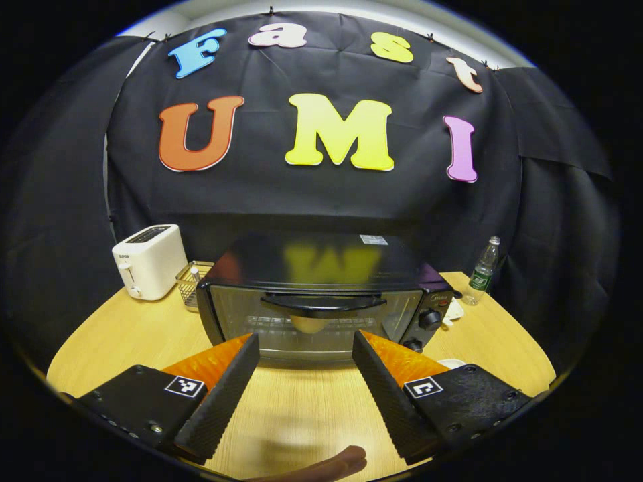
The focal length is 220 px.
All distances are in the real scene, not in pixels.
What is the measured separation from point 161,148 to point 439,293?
81.1 cm

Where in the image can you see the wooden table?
(105,335)

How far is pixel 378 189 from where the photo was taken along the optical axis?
61.2 cm

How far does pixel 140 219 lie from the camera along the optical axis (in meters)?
0.54

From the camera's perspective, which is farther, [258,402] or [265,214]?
[265,214]

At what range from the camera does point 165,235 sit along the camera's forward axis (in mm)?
416

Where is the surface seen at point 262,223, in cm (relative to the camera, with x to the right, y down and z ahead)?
(-16.9, -5.6, 59.5)

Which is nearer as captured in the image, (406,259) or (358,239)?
(406,259)

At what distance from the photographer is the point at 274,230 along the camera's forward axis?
1.983 ft

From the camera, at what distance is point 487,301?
459 mm

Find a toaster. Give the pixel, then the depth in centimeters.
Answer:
(149, 260), 34.8 centimeters

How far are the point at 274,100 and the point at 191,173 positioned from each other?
35.1cm

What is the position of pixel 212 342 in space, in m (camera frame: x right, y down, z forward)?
(-0.154, 0.165, 0.245)

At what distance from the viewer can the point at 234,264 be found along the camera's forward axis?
26.1 centimetres

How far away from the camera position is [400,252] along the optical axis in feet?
1.08

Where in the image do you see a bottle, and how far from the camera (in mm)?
(483, 270), 417 mm

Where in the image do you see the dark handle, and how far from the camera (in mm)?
[323, 302], 206 mm

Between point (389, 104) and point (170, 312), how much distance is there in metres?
0.90

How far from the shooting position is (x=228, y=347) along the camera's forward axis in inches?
4.30

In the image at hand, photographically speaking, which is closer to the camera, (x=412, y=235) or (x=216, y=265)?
(x=216, y=265)

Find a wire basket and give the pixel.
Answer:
(191, 281)

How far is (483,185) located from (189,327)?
103.3cm
